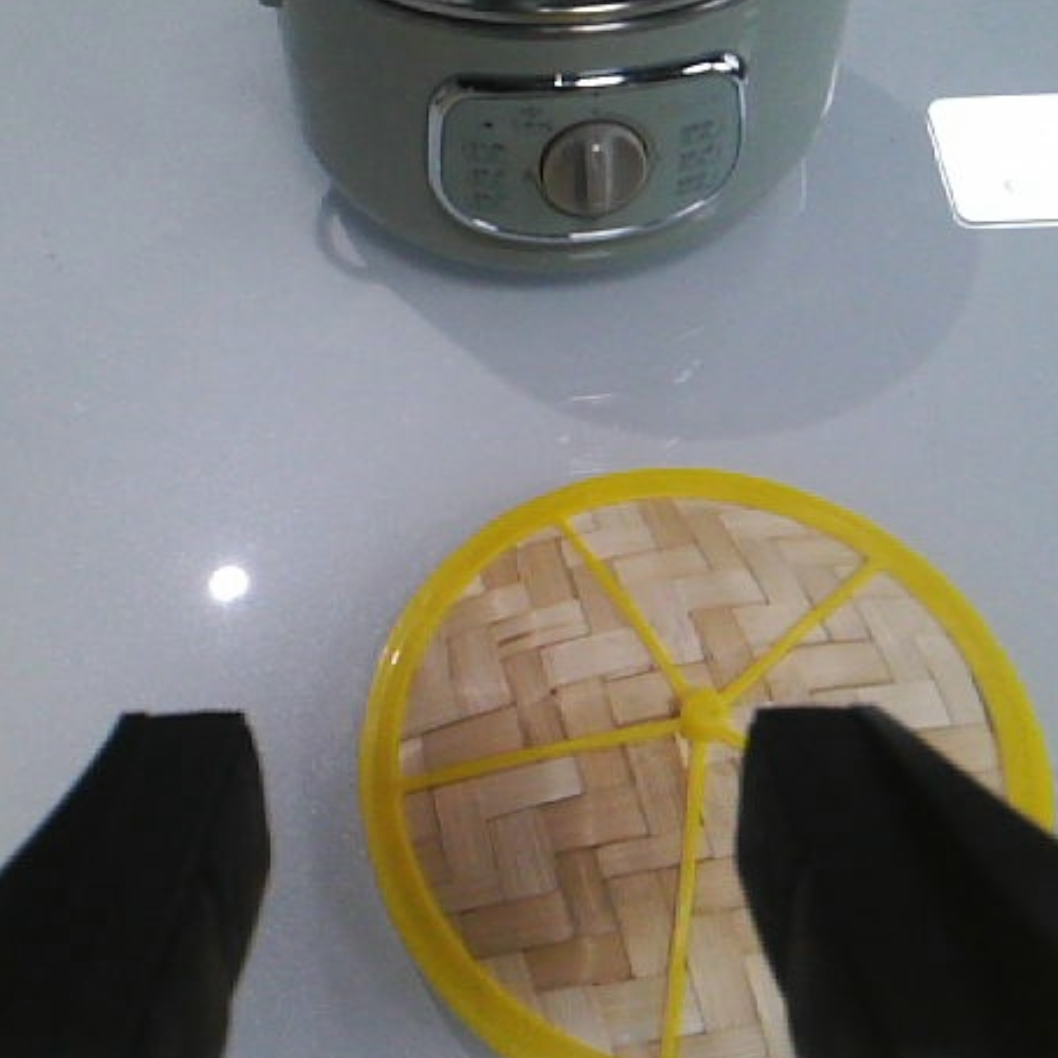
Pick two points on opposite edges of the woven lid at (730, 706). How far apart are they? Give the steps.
Physical size ≈ 21.9 cm
Edges: (439, 990), (898, 543)
Apparent size = √((898 - 439)² + (990 - 543)²) = 641 px
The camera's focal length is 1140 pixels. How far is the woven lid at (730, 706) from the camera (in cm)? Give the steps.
Depth = focal length · physical size / apparent size = 1140 · 21.9 / 641 = 38.9 cm
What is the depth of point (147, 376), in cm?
49.8
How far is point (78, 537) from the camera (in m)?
0.456
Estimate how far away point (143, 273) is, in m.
0.532
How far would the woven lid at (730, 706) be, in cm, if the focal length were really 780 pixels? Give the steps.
Depth = focal length · physical size / apparent size = 780 · 21.9 / 641 = 26.6 cm
